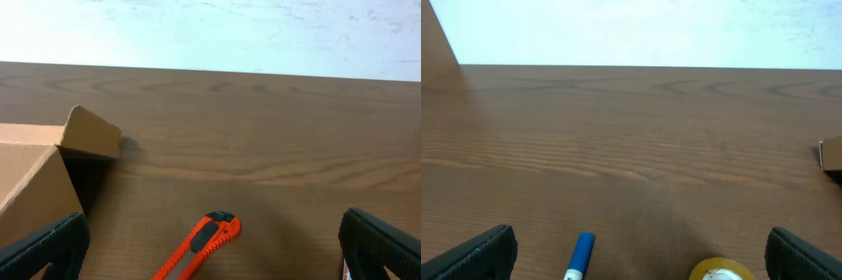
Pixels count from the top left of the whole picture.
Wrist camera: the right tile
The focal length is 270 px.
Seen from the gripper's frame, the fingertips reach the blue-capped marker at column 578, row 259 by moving 5.2 cm left, 12.2 cm down and 9.7 cm forward.
